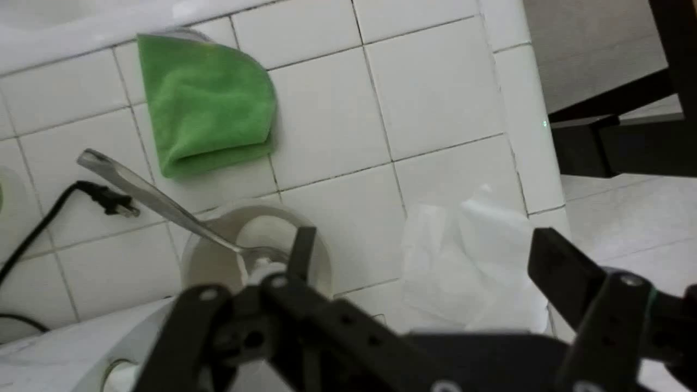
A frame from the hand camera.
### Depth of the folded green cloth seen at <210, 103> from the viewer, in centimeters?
35.0 cm.

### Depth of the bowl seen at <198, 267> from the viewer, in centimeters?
33.8 cm.

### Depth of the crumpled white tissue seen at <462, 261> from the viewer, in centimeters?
34.3 cm.

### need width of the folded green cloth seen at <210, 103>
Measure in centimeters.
11.2 cm.

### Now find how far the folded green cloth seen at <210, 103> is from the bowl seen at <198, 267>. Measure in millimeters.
142 mm.

